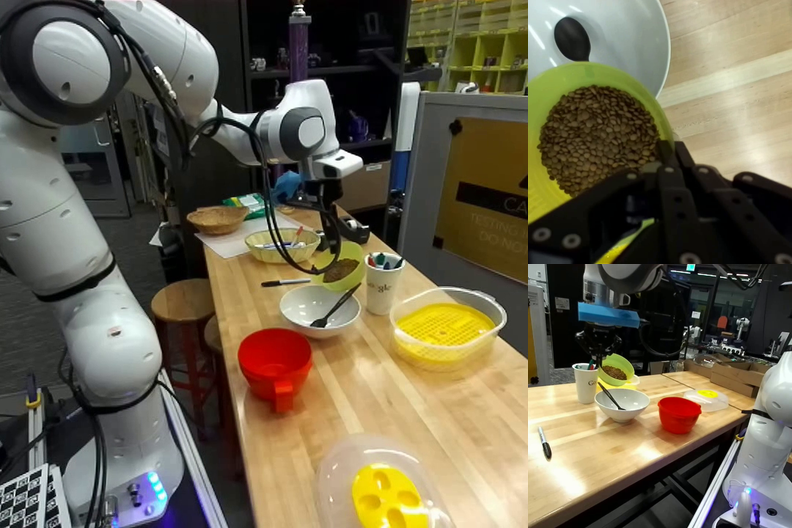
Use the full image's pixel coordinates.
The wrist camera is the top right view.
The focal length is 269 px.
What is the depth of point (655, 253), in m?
0.081
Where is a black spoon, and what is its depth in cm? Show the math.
Pixel: (572, 39)
Edges: (558, 47), (587, 34)
Size in pixels = √((587 - 558)² + (47 - 34)²) = 32 px
Physical size ≈ 3.5 cm
Distance from the camera = focal length × physical size / size in pixels = 269 × 3.5 / 32 = 29.4 cm
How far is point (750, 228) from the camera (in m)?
0.083
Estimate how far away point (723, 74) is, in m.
0.320
